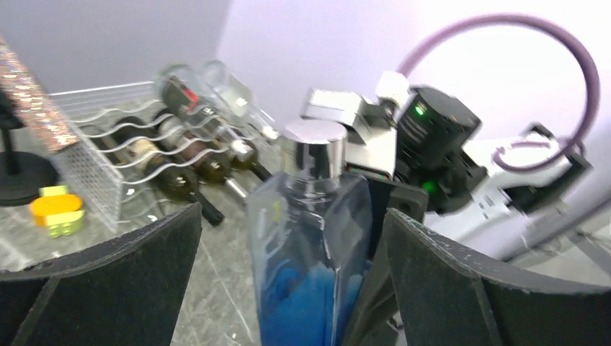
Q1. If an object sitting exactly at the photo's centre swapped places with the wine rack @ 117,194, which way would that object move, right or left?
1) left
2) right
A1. 1)

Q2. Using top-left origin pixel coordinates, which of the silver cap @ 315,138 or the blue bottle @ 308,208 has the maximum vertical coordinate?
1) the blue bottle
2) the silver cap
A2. 1)

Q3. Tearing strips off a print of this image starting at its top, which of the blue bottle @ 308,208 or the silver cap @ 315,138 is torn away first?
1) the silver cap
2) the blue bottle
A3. 1)

